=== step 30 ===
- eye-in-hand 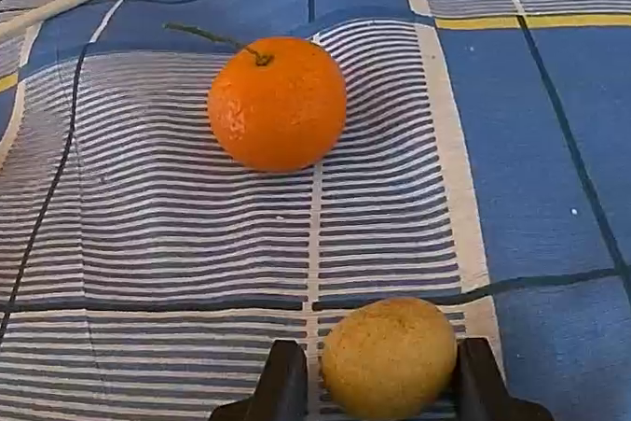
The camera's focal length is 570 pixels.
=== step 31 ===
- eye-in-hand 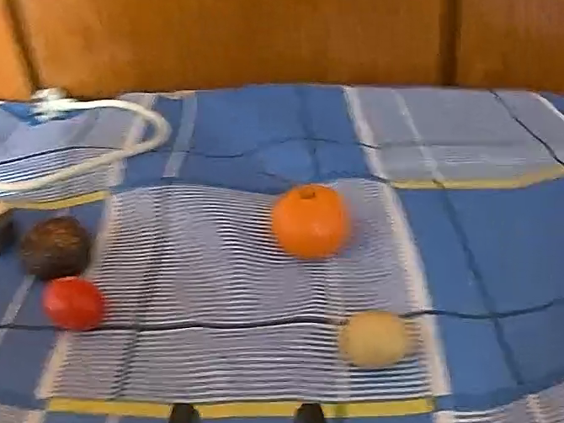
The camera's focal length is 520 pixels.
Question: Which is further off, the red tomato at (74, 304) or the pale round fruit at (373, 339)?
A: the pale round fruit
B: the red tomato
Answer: B: the red tomato

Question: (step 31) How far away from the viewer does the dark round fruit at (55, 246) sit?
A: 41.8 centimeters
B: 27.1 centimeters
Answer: B: 27.1 centimeters

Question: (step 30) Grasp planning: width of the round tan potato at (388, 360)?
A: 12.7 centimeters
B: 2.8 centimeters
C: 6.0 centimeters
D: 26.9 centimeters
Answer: B: 2.8 centimeters

